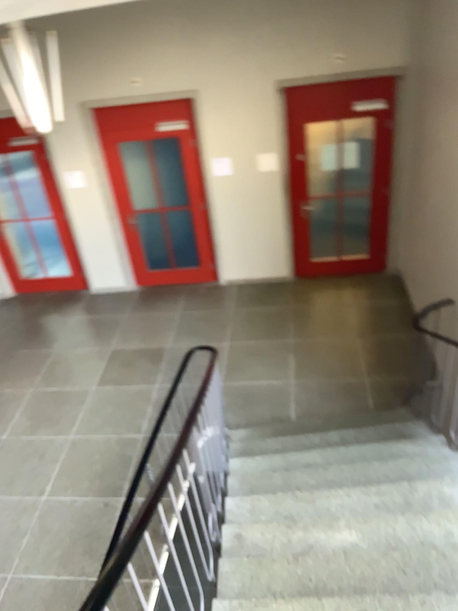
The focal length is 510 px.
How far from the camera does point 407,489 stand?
3172mm

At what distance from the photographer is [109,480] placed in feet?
14.4

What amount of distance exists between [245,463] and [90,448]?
1.72 metres

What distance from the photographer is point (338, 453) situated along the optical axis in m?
3.80

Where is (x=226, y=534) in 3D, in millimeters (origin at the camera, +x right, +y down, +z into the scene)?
(-18, 1252, 2789)

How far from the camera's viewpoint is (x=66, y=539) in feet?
13.0

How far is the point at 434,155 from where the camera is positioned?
4.80 m

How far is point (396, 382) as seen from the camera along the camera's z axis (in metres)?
4.93

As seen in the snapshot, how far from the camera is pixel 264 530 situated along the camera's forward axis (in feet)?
9.27

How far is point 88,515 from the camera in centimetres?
412

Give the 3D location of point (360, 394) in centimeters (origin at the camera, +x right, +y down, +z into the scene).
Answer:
(124, 86, 489)

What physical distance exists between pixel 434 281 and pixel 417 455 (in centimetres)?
183

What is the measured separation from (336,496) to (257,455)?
2.81 feet

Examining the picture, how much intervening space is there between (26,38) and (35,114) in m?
0.50

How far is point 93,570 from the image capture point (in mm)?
3740

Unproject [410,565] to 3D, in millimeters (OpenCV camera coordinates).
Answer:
(853, 1238, 2432)
